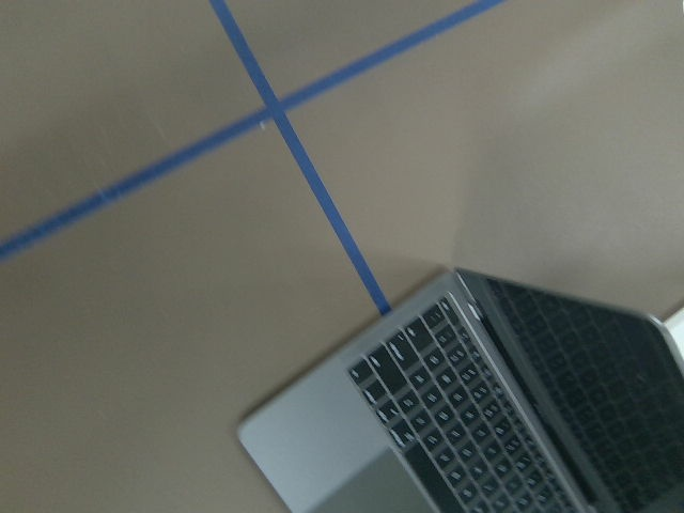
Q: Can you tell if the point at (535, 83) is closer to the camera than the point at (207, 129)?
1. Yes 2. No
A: 2
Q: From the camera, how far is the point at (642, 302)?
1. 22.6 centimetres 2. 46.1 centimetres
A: 2
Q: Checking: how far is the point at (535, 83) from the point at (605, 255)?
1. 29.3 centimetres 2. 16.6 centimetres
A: 2
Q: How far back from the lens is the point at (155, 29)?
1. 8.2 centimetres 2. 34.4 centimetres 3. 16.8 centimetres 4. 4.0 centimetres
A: 2
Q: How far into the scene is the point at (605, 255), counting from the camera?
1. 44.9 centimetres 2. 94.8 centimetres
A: 1
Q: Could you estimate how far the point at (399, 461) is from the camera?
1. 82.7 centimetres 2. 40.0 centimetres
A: 2
